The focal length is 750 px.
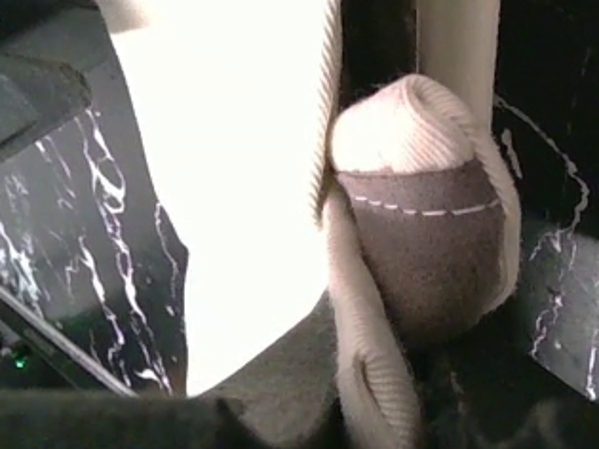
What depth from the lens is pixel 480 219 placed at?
86mm

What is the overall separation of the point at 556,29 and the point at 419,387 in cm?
7.5

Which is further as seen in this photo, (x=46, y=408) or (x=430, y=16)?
(x=430, y=16)

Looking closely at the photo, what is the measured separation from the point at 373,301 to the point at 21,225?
0.36 metres

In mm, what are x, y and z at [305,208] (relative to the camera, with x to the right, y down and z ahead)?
(1, -2, 104)

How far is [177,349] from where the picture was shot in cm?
32.6

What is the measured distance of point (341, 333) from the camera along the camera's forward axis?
0.291ft

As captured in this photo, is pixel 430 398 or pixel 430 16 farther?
pixel 430 16

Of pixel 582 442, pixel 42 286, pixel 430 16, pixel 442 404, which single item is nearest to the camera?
pixel 582 442

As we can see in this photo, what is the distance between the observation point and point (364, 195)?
91 mm

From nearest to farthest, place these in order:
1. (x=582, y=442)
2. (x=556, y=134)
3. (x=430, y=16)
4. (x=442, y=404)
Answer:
(x=582, y=442) → (x=442, y=404) → (x=430, y=16) → (x=556, y=134)

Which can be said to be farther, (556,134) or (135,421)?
(556,134)

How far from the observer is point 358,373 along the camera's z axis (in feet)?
0.28

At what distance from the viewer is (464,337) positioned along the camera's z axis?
0.10 metres

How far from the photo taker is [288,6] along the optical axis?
4.30 inches

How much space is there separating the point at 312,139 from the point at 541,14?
0.186ft

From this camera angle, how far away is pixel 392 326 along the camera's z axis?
91 millimetres

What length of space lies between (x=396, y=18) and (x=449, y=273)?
0.04 m

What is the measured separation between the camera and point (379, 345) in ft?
0.28

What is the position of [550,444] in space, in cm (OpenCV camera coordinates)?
(1.1, 0.9, 3.1)

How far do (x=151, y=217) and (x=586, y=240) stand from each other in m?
0.18

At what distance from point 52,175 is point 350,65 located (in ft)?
0.86

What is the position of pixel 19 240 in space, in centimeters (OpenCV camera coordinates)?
(-14.7, 0.8, 42.5)
